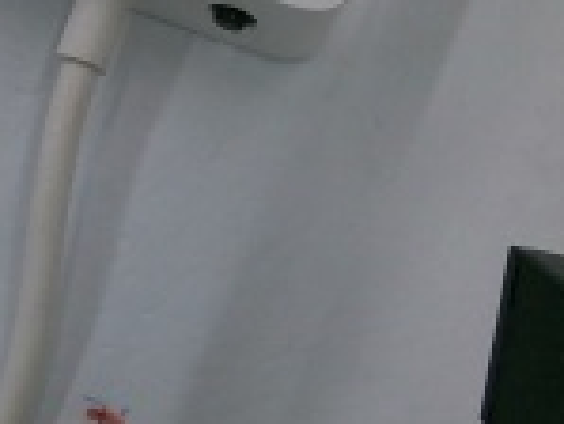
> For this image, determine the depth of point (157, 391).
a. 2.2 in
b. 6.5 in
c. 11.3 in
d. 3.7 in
b. 6.5 in
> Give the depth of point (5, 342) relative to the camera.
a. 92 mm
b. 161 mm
b. 161 mm
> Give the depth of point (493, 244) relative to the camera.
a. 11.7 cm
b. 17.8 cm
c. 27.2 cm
b. 17.8 cm
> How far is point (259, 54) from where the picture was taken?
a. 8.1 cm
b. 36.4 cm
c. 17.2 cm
c. 17.2 cm
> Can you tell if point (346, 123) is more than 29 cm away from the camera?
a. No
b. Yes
a. No
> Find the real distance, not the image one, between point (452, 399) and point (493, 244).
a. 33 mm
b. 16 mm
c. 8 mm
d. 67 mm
a. 33 mm
